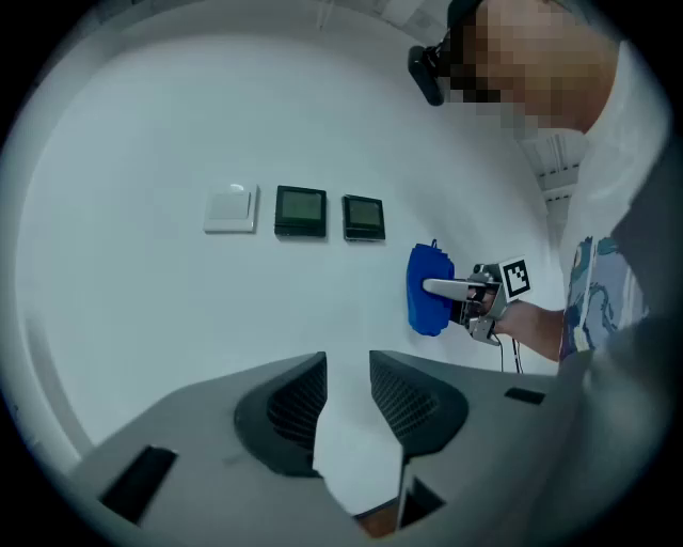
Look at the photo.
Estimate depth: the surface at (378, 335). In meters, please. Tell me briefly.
The range from the camera to the surface at (378, 335) is 0.290 meters.
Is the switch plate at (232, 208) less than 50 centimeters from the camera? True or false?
True
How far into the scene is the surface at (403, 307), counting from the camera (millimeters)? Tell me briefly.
From the lens, the surface at (403, 307) is about 318 millimeters away.
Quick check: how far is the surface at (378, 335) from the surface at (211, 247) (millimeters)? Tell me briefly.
Between the surface at (378, 335) and the surface at (211, 247), the distance is 317 millimeters.
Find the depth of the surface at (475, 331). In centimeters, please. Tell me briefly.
Looking through the camera, the surface at (475, 331) is about 21.5 centimeters away.
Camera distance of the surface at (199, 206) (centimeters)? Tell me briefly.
The surface at (199, 206) sits 18.4 centimeters from the camera.
